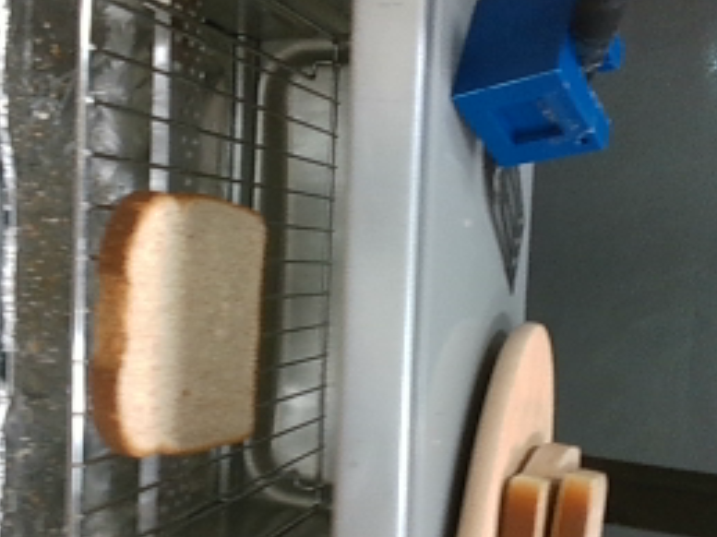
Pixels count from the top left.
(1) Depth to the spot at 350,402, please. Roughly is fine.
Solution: 28 cm.
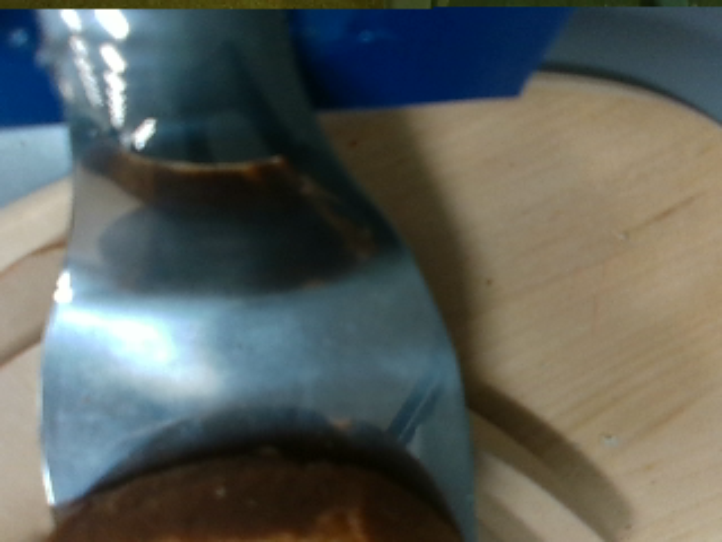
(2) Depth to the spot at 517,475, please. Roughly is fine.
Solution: 9 cm.
